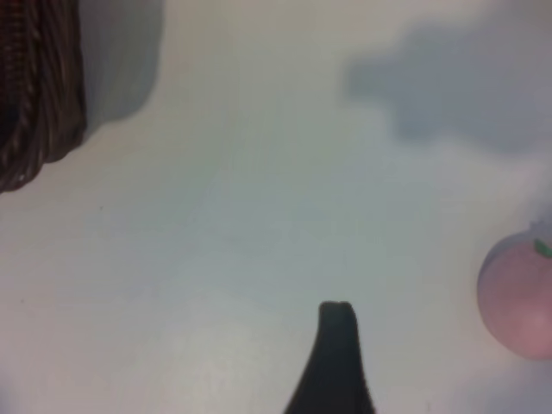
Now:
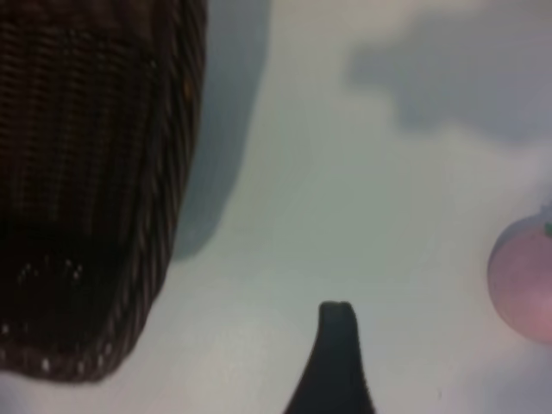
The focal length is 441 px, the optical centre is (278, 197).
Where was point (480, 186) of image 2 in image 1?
[473, 201]
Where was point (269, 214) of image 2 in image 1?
[262, 221]
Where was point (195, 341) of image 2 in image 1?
[183, 347]
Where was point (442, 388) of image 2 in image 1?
[430, 401]
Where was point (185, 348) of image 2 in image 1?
[173, 354]
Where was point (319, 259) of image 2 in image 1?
[311, 268]
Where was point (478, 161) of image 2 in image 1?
[471, 176]
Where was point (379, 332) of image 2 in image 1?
[368, 343]
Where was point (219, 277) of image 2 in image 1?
[210, 283]
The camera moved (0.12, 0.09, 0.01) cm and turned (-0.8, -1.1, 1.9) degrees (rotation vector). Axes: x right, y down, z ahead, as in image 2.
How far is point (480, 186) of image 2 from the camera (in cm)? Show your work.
In image 1: (473, 201)
Lens distortion: small
Corrected for the turn = (473, 201) rotated by (0.8, 1.1, -1.9) degrees = (483, 188)
Shift in x = 483 - 480 = 3 px, too small to triangulate
Depth ≈ 22.6 cm
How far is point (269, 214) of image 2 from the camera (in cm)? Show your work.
In image 1: (262, 221)
Lens distortion: small
Corrected for the turn = (262, 221) rotated by (0.8, 1.1, -1.9) degrees = (271, 215)
Shift in x = 271 - 269 = 2 px, too small to triangulate
Depth ≈ 23.3 cm
